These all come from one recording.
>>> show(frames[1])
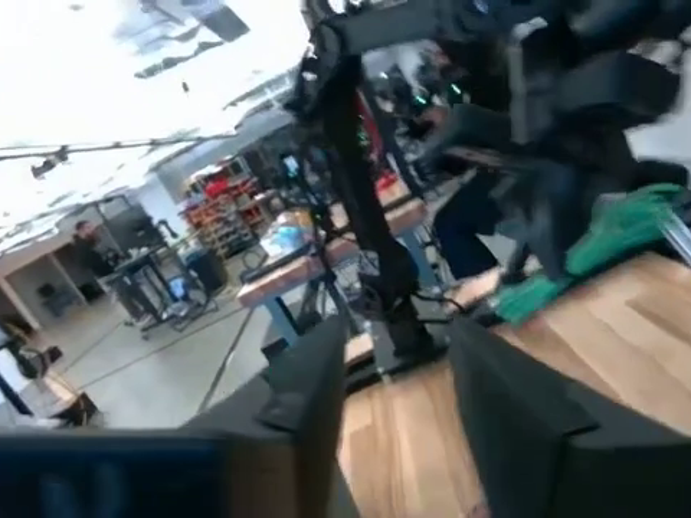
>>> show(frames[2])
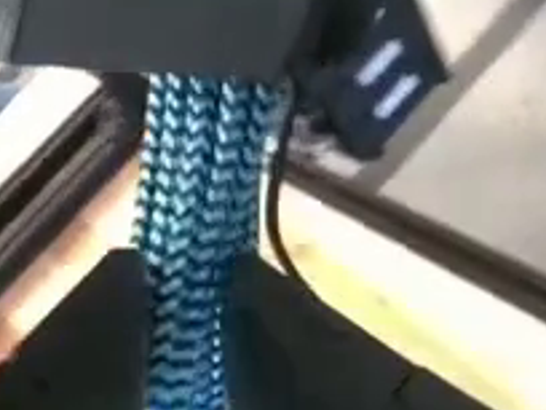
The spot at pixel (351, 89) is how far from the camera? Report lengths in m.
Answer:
About 0.73 m.
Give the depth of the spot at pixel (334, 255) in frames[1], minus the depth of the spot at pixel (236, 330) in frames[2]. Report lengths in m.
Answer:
1.69 m.
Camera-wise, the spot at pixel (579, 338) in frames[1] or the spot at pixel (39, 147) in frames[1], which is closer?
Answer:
The spot at pixel (579, 338) in frames[1].
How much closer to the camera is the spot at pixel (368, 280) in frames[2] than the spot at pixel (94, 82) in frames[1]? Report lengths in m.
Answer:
4.26 m.
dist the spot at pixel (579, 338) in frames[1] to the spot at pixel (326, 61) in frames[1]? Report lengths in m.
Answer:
About 0.44 m.
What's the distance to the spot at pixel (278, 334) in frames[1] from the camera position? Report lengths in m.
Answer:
About 2.19 m.
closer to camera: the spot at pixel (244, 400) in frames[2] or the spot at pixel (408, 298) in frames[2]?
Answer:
The spot at pixel (244, 400) in frames[2].
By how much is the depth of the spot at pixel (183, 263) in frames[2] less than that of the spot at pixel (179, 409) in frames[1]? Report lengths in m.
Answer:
3.19 m.
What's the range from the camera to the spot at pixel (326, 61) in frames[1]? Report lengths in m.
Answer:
About 0.51 m.
